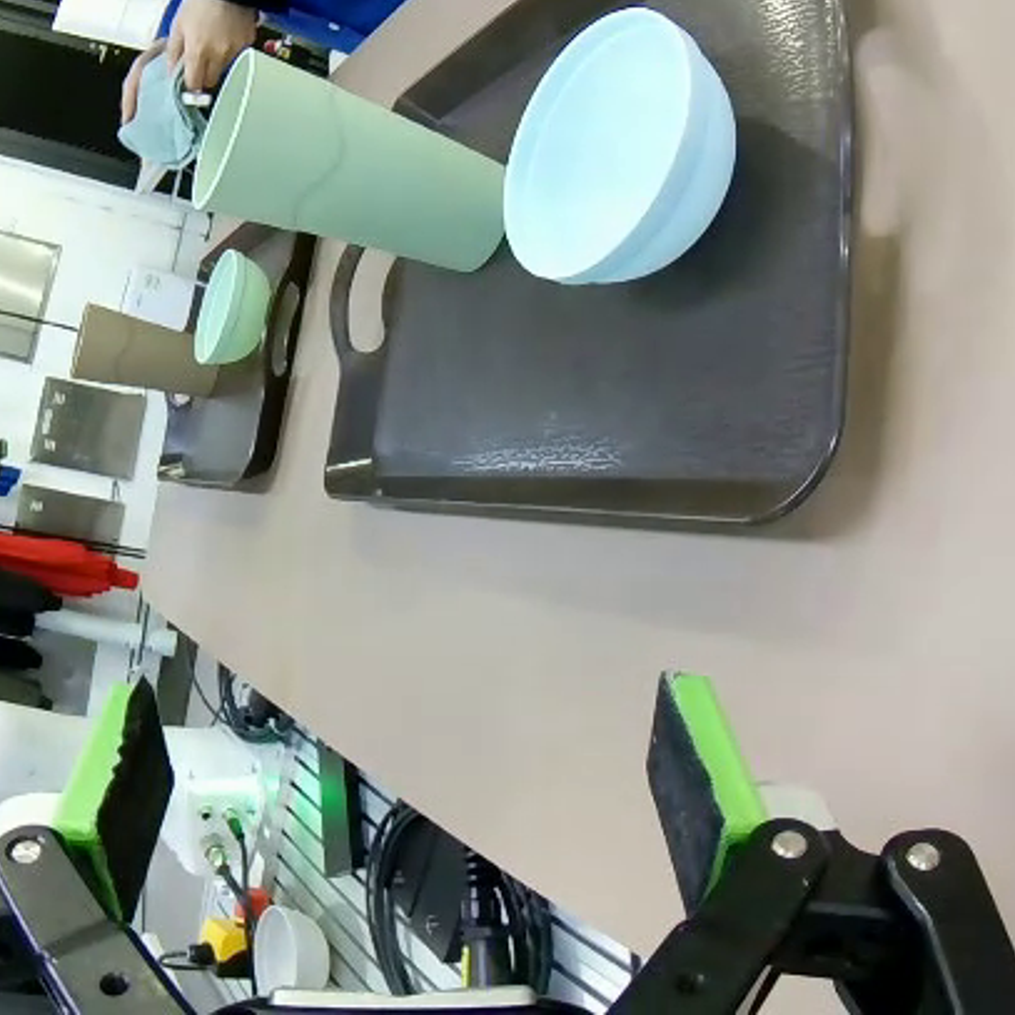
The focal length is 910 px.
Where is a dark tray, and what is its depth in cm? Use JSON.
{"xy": [672, 397], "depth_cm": 34.2}
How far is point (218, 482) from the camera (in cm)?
83.3
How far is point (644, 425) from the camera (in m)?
0.35
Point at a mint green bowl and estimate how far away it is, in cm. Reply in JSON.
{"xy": [228, 335], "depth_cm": 80.7}
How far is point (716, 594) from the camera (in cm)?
30.5
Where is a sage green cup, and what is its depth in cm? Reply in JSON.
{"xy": [300, 155], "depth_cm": 41.8}
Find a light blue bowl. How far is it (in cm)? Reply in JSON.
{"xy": [622, 160], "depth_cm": 31.2}
